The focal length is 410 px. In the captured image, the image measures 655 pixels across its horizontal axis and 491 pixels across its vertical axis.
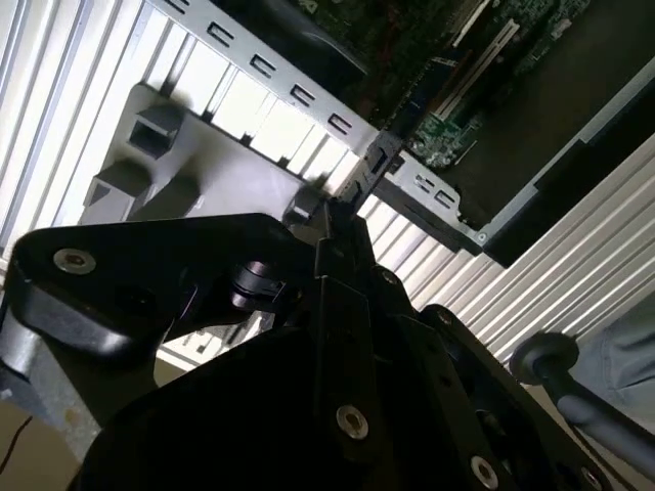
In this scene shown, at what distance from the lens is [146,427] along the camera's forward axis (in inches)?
2.21

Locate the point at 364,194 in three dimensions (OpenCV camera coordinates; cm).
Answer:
(1.5, -2.0, 15.9)

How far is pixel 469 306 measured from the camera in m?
0.456

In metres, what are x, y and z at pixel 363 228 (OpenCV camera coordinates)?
(0.014, -0.006, 0.148)

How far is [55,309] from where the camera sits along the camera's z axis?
0.064m

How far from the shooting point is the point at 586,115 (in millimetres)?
213

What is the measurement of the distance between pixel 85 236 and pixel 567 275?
0.476 meters

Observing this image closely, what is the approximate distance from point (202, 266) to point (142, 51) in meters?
0.324

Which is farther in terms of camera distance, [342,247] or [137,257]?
[342,247]

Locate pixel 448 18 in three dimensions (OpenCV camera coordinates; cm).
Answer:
(9.5, -17.6, 31.3)

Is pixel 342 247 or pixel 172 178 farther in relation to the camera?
pixel 172 178

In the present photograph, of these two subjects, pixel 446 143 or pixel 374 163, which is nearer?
pixel 374 163

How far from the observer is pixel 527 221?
22.4 centimetres

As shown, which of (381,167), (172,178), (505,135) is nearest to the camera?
(381,167)

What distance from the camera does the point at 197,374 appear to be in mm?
68

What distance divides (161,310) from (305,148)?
319 millimetres

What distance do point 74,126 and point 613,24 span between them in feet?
1.429

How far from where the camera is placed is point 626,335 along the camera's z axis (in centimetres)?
63.2

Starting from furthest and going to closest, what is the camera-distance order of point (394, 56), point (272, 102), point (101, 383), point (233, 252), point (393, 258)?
point (393, 258), point (272, 102), point (394, 56), point (233, 252), point (101, 383)

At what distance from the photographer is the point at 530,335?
18.75 inches

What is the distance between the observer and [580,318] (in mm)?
466

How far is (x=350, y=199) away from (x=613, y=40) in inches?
9.18

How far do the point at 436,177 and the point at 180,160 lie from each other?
0.256 metres
